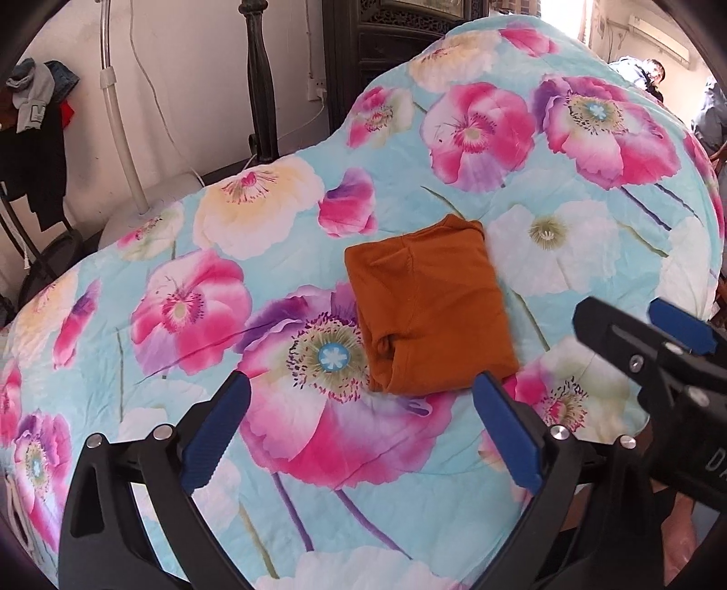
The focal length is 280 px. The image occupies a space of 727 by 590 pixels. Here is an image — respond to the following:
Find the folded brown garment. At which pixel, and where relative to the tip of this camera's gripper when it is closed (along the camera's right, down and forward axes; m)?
(432,309), offset (0.072, -0.023, 0.148)

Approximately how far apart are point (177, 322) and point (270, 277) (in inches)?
5.63

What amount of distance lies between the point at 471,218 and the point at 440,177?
0.09m

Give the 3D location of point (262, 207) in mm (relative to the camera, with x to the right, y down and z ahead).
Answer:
(-161, -148, 424)

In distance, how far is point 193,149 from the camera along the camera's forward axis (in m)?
0.66

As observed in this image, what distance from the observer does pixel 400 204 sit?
1.363 feet

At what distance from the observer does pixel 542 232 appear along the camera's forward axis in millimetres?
277

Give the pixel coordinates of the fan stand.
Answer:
[122,150]

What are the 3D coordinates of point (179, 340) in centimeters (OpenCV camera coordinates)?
(-22.8, 5.3, 29.7)

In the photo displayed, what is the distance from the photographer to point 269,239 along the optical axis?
1.287 ft

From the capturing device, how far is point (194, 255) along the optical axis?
36.8 cm

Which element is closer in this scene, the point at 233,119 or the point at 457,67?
the point at 457,67

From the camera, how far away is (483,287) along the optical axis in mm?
272

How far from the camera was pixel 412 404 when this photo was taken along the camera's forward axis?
24.9 cm

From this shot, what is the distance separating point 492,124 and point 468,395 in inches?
14.37

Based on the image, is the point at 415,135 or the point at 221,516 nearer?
the point at 221,516

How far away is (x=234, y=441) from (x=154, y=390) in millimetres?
130

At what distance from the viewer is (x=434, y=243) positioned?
307mm

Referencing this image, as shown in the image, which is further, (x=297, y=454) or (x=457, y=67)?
(x=457, y=67)
